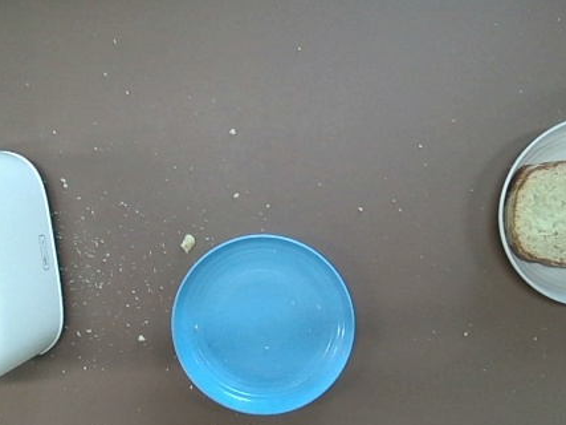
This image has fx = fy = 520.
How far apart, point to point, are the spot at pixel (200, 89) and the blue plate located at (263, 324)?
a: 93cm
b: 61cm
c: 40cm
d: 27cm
d
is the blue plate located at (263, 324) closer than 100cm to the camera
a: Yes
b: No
a
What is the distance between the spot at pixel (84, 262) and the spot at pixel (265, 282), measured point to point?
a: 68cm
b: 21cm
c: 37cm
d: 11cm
b
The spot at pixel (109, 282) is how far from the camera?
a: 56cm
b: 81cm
a
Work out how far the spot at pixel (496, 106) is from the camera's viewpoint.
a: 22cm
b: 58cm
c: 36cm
b
